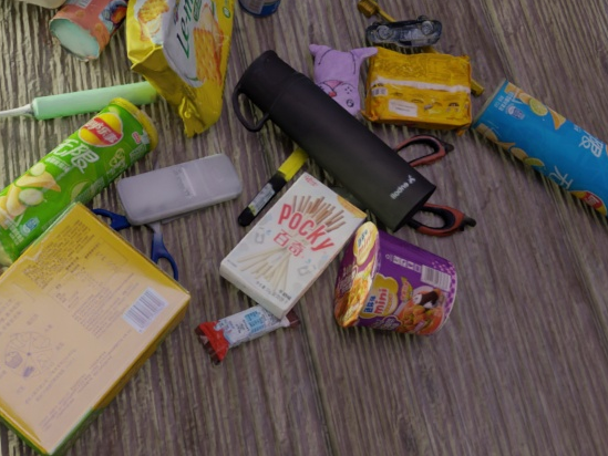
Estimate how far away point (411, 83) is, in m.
1.181
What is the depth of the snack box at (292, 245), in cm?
108.3
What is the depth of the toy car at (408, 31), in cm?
123.0
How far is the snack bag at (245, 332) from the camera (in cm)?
105.4
